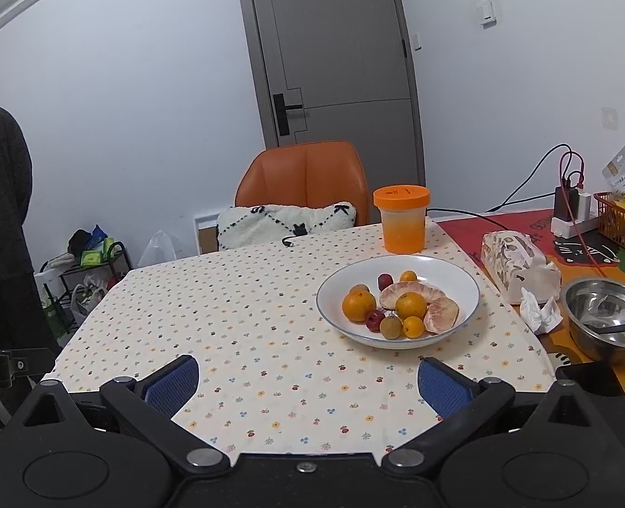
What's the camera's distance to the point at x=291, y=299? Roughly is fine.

520mm

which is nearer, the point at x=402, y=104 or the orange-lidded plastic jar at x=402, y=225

the orange-lidded plastic jar at x=402, y=225

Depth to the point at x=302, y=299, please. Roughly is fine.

515mm

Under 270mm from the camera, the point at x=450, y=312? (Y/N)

N

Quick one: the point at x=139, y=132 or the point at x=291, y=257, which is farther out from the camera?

the point at x=139, y=132

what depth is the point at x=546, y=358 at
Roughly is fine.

299mm

